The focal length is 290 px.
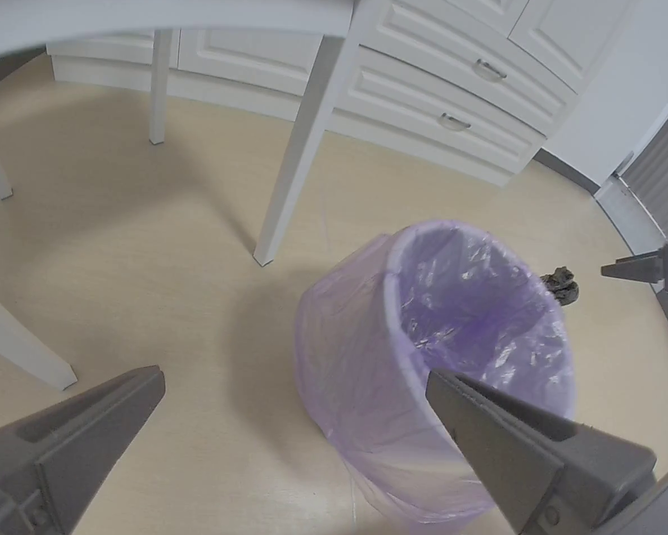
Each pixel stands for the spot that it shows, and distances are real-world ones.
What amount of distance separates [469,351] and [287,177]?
0.966ft

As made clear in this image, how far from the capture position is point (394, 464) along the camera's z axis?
17.9 centimetres

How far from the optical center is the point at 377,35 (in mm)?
564

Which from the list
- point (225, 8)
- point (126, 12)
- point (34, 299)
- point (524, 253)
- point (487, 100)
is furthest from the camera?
point (524, 253)

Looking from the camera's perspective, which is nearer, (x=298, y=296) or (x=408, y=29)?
(x=298, y=296)

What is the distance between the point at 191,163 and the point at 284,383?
0.455 m

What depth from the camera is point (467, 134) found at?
0.838 meters

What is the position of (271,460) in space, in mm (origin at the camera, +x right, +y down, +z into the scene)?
(-68, 237, 319)

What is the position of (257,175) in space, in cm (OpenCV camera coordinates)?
(-16.0, -19.2, 57.9)

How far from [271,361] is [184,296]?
15.5cm

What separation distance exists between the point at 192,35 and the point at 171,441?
0.799m

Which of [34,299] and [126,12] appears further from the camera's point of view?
[34,299]

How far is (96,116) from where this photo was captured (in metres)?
0.485

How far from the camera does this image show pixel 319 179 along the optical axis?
0.652 metres

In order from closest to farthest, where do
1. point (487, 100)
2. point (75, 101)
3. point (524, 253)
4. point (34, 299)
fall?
point (34, 299), point (75, 101), point (487, 100), point (524, 253)

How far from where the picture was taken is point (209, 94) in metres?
0.647

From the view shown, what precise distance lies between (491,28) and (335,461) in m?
0.961

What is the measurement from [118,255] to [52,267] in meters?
0.105

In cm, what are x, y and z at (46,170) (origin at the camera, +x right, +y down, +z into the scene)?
(-54.0, -16.8, 36.8)

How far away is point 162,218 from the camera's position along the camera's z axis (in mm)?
432

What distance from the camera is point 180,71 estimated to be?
1.889ft

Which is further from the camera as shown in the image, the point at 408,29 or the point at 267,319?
the point at 408,29

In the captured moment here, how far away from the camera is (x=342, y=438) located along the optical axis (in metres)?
0.202
